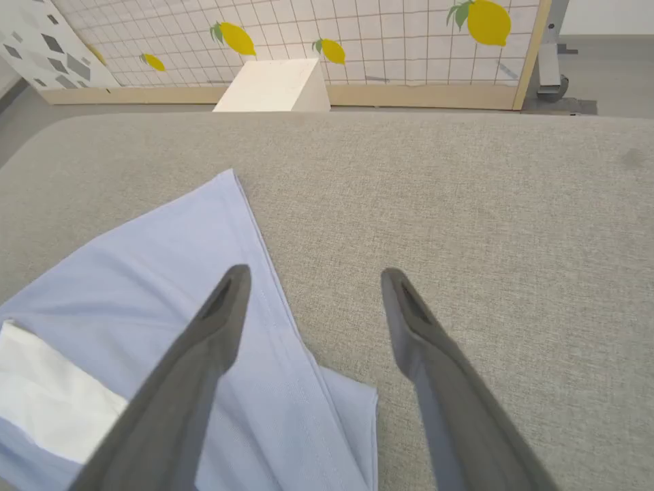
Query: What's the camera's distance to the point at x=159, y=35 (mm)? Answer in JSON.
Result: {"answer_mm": 911}
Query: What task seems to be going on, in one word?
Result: Folding
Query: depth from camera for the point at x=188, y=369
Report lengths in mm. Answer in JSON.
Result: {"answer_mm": 68}
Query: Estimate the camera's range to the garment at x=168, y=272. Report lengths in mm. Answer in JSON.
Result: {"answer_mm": 297}
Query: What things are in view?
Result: Blue cloth, white cloth, grey surface, white block-like object, lemon-patterned panel, caster wheel, gripper fingers
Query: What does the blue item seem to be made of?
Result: It seems to be made of soft fabric.
